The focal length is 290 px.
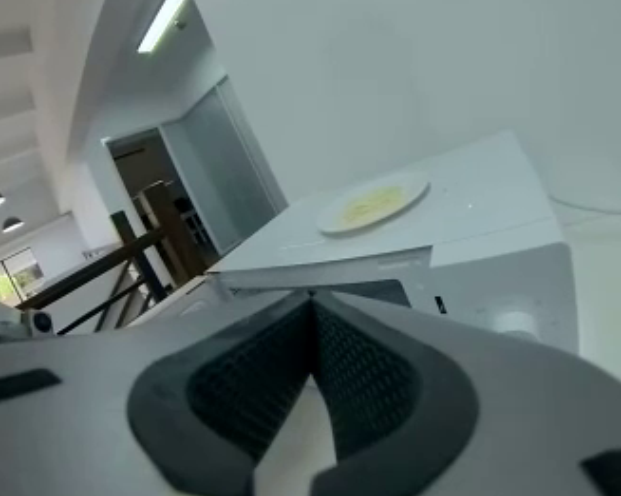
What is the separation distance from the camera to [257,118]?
768 mm

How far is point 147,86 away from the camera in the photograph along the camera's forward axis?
3474 millimetres

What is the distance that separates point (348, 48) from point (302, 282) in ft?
1.61

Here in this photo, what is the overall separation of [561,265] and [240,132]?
3907 millimetres

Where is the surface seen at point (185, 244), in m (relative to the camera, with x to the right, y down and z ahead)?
(-0.825, 0.003, 1.865)

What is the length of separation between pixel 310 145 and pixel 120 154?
4385mm

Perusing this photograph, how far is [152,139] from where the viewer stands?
13.470ft

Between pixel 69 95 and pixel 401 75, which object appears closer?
pixel 401 75

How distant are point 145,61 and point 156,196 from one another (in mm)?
2746

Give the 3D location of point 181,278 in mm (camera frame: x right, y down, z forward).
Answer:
(-838, 227, 1865)

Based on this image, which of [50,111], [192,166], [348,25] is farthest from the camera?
[192,166]

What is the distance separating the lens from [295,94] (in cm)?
64.6

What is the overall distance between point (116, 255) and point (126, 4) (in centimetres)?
139.5

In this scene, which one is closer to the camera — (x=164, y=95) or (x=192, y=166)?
(x=164, y=95)

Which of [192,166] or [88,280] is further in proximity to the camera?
[192,166]

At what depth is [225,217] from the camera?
16.042ft

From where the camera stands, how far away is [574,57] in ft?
0.98

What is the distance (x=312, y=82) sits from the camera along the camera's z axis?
1.971ft

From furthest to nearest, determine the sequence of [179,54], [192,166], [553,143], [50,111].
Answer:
1. [192,166]
2. [179,54]
3. [50,111]
4. [553,143]

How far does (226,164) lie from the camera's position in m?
4.11

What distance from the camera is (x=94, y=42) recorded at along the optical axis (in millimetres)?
1100

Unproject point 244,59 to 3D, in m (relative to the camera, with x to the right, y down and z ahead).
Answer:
(-0.193, -0.509, 0.669)

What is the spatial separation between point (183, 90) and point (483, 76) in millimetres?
4391
